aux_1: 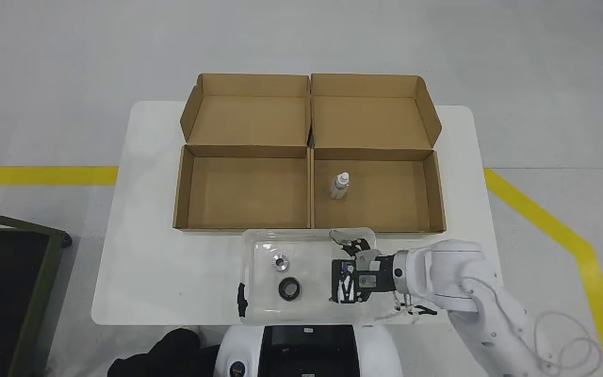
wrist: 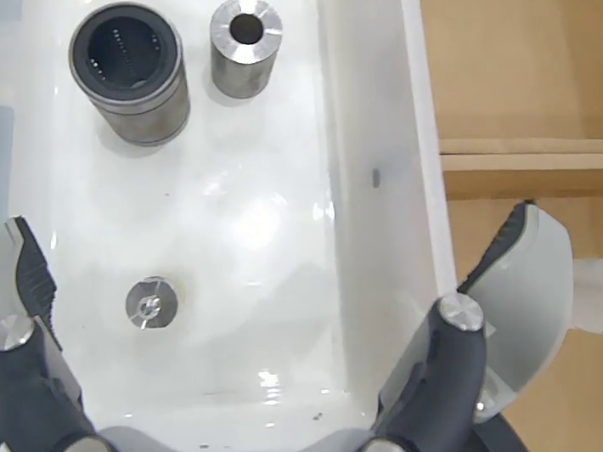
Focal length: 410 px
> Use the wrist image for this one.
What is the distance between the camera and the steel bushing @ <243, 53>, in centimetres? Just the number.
21
